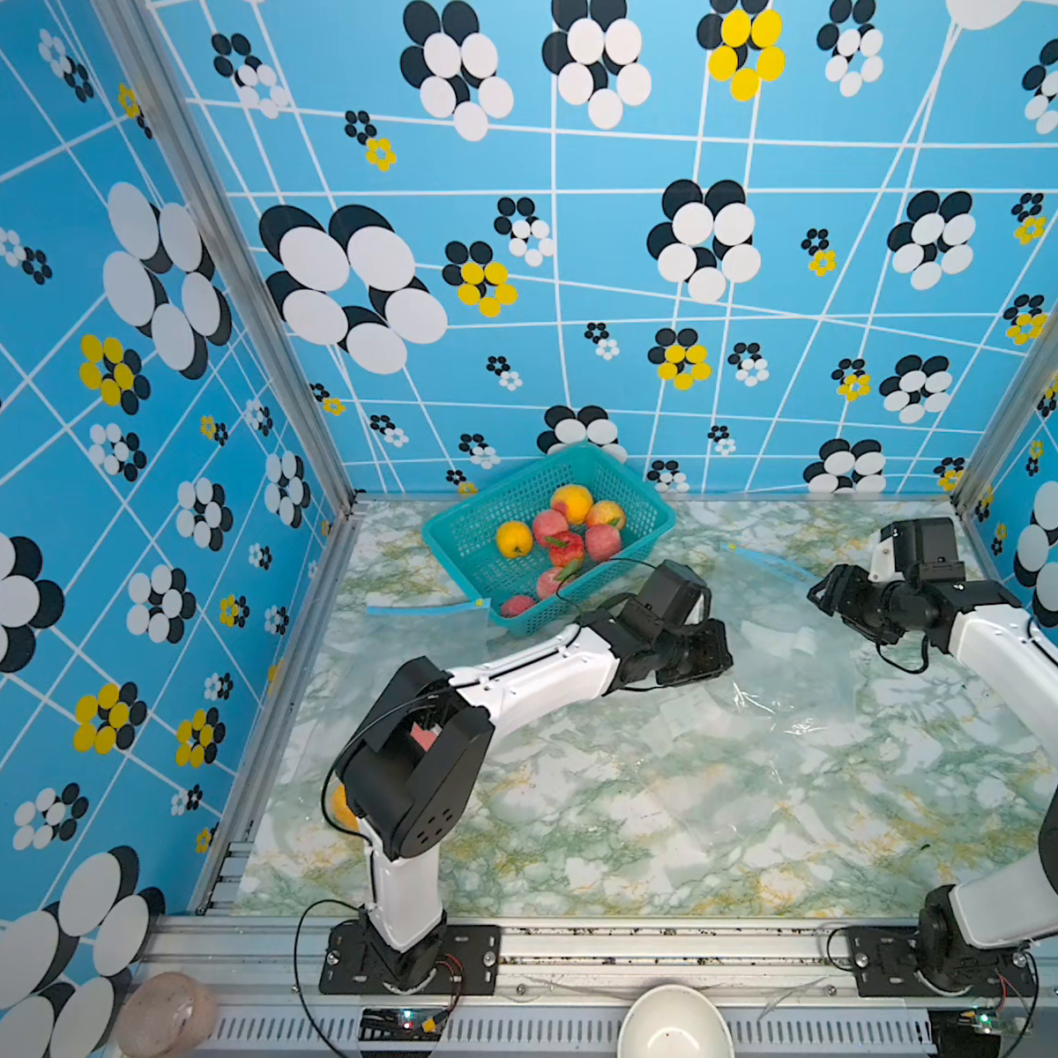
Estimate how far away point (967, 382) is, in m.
1.078
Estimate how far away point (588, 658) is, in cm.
60.8
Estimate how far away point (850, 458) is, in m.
1.204
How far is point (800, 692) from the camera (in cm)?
97.4
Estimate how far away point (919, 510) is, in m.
1.206
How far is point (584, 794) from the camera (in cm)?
88.2
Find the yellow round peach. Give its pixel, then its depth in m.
(515, 538), 1.102 m
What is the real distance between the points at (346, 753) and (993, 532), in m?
1.139
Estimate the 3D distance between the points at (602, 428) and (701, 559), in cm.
29.1
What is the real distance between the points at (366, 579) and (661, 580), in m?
0.634
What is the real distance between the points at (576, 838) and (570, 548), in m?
0.447
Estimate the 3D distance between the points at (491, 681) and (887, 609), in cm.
48.3
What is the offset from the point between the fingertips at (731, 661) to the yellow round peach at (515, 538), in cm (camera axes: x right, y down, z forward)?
-32.6, -17.3, 22.6
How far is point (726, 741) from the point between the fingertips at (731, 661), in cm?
12.7
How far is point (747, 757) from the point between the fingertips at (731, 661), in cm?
14.5
